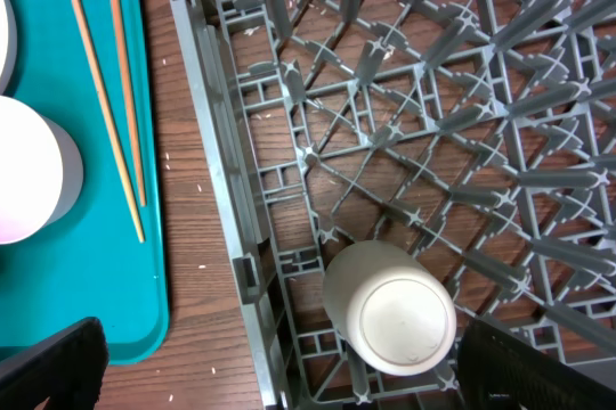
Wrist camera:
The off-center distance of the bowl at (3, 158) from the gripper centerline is 10.0in left.
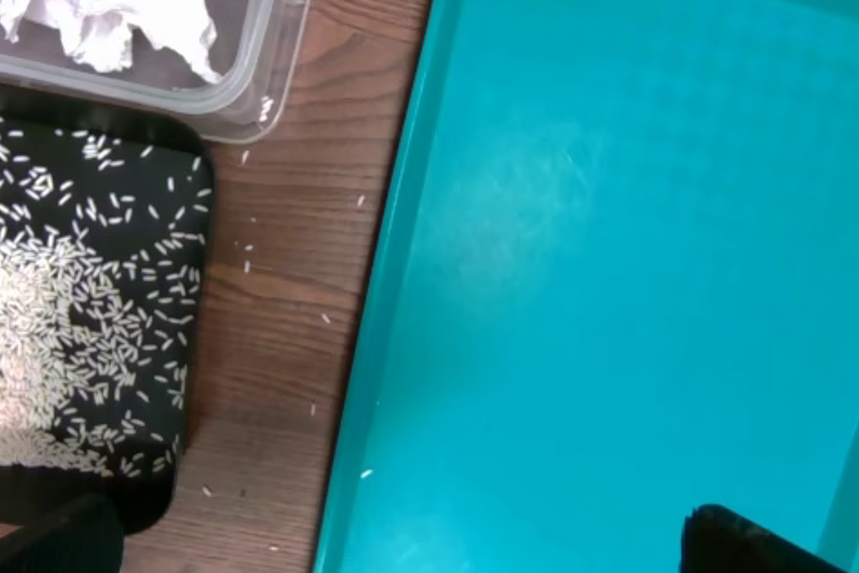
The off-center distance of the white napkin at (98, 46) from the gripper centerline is 5.0in left.
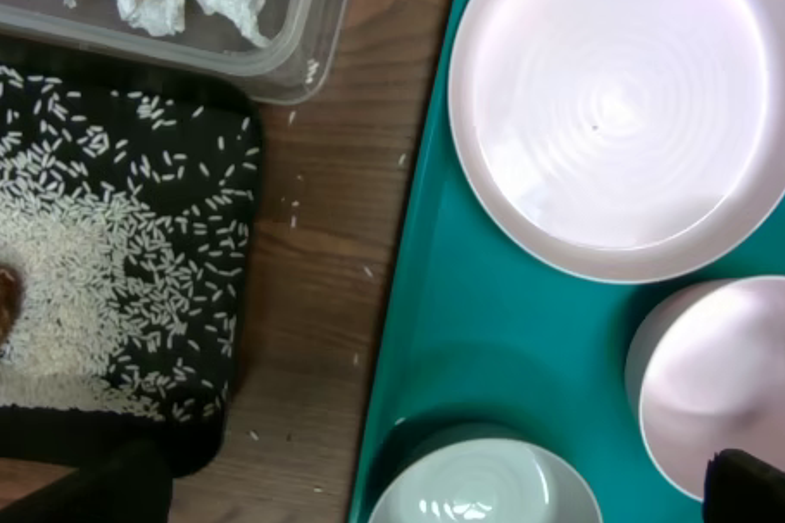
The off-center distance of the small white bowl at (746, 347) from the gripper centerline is 6.8in right.
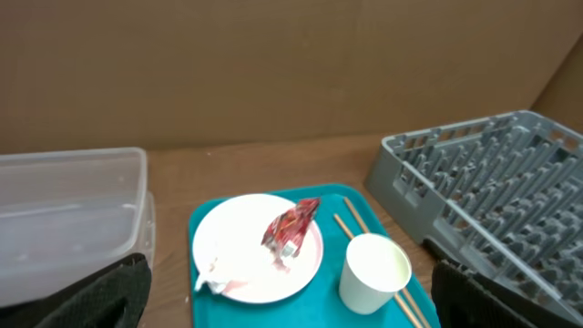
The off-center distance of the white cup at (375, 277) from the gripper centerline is 3.9in right.
